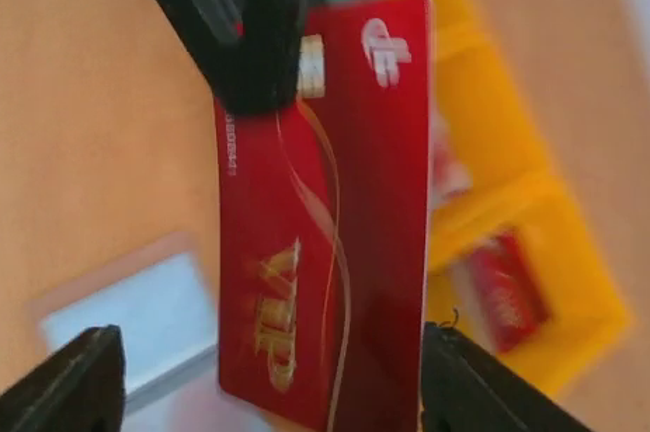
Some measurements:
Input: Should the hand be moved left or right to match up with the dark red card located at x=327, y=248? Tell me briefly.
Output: right
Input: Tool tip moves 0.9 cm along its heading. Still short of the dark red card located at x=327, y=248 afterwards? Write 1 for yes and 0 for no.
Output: 1
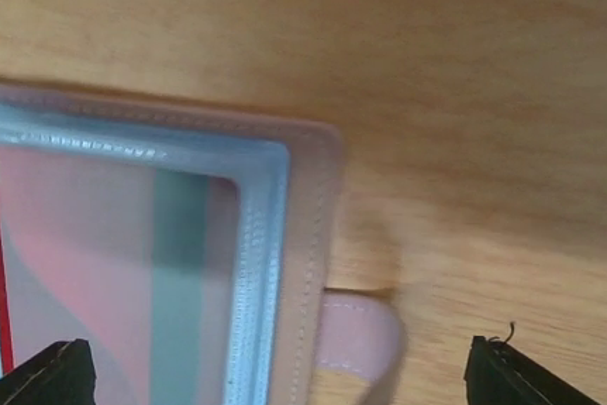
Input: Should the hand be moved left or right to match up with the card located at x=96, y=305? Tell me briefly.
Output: left
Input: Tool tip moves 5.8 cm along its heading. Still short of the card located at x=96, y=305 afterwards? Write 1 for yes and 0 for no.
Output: 0
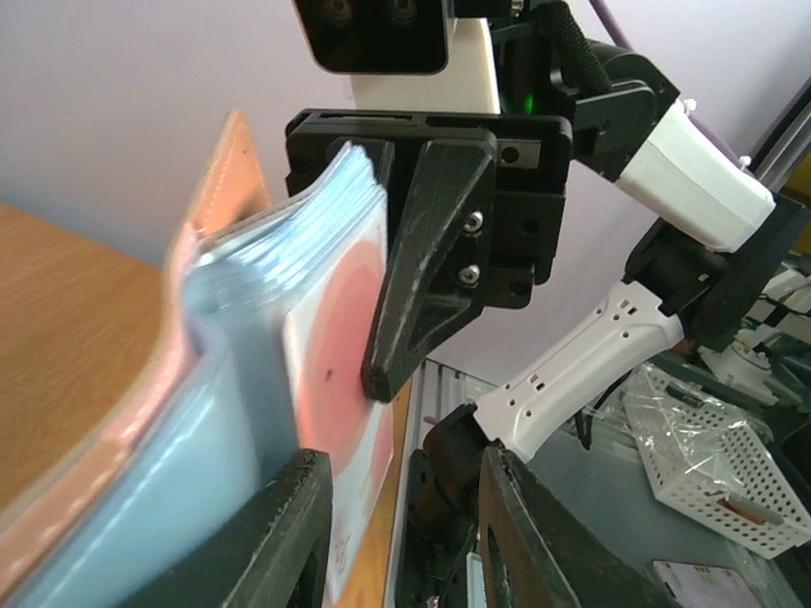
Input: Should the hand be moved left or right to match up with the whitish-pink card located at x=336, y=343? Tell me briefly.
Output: left
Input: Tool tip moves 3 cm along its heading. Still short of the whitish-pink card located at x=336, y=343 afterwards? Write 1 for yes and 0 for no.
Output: 0
